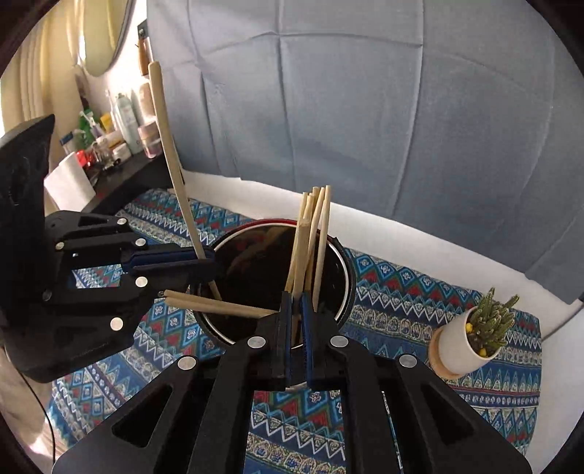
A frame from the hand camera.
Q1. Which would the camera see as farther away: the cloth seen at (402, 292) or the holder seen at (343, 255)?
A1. the cloth

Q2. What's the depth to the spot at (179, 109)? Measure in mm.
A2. 430 mm

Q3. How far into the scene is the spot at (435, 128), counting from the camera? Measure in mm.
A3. 232 mm

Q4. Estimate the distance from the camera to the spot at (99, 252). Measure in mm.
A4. 101 mm

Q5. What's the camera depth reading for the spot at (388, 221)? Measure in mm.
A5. 385 mm

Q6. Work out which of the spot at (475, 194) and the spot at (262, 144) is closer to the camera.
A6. the spot at (475, 194)

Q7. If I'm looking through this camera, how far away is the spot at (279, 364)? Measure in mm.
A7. 73 mm

